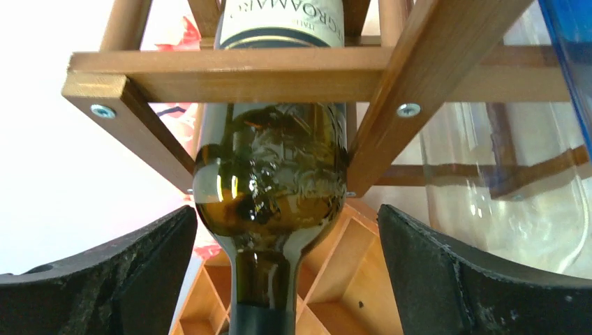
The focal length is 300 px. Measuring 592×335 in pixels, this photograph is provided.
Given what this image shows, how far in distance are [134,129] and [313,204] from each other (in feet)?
0.25

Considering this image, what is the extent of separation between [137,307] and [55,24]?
0.43 metres

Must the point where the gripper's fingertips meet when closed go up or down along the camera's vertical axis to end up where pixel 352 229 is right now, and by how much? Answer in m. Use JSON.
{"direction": "down", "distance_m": 0.028}

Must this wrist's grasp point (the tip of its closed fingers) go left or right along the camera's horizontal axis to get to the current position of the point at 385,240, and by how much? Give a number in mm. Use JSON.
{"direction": "right", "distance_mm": 45}

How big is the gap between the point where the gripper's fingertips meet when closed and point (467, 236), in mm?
142

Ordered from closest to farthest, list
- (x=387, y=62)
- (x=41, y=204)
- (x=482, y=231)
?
(x=387, y=62)
(x=482, y=231)
(x=41, y=204)

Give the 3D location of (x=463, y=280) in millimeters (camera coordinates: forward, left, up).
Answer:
(77, -43, -28)

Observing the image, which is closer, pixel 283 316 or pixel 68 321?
pixel 68 321

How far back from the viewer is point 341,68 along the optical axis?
0.09 meters

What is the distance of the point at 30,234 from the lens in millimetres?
352

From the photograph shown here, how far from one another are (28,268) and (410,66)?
1.519 feet

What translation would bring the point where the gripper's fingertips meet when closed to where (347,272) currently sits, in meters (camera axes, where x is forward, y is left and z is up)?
(0.111, -0.048, -0.069)

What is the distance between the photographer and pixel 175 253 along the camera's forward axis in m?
0.12

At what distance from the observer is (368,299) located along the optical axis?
25.2 cm

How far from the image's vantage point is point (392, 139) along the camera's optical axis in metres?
0.12

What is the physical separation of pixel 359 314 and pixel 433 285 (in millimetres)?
185

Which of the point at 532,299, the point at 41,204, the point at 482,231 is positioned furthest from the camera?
the point at 41,204

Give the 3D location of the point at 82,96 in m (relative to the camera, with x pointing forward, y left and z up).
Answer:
(0.095, 0.068, 0.023)

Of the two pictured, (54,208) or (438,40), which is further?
(54,208)

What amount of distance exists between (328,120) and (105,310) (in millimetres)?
101

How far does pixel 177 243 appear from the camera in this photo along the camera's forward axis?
0.12 m

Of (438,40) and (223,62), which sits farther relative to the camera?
(223,62)

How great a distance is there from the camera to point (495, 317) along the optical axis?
64 millimetres

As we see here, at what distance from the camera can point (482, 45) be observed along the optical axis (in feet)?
0.23

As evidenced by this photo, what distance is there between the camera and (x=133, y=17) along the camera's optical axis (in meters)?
0.11

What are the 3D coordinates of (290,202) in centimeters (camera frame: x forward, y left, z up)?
(11.8, 0.2, -1.3)

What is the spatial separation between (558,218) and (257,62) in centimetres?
20.2
